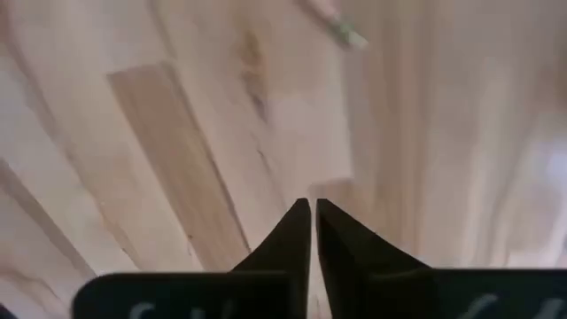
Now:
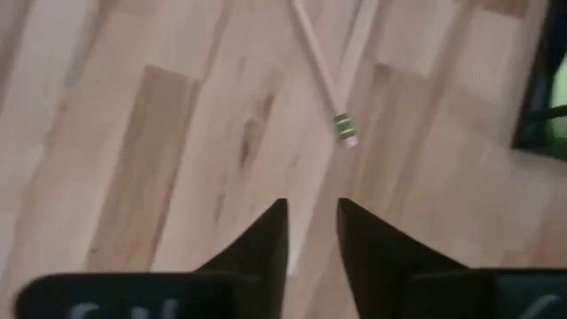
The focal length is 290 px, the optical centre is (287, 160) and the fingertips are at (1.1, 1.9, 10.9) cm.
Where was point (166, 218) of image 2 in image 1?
[225, 187]
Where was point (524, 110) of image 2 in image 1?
out of view
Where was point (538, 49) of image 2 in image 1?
out of view
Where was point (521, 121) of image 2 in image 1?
out of view
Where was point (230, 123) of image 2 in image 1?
[228, 86]
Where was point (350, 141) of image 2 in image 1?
[356, 42]
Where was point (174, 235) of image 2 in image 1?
[242, 199]
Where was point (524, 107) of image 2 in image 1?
out of view
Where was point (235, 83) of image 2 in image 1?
[208, 43]
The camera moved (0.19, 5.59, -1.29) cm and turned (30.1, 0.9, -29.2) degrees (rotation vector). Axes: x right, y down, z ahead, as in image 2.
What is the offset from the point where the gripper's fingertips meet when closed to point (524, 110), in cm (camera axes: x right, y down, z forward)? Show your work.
Same point in image 1: out of view, so can't triangulate
Depth ≈ 17.2 cm
Right of the camera = (x - centre x) · depth / focal length = (524 - 287) · 17.2 / 290 = 14.1 cm
Down from the camera = (y - centre y) · depth / focal length = (110 - 160) · 17.2 / 290 = -3.0 cm
From the fingertips = (right, down, depth) - fingertips = (14.1, -3.0, 17.2) - (1.1, 1.9, 10.9) = (13.0, -4.9, 6.3) cm
Would the fingertips close on that exact spot? no
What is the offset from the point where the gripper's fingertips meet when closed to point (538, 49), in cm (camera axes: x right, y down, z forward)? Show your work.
Same point in image 1: out of view, so can't triangulate
Depth ≈ 17.4 cm
Right of the camera ≈ 15.3 cm
Down from the camera ≈ -6.7 cm
From the fingertips = (right, down, depth) - fingertips = (15.3, -6.7, 17.4) - (1.1, 1.9, 10.9) = (14.2, -8.6, 6.5) cm
Would the fingertips close on that exact spot? no
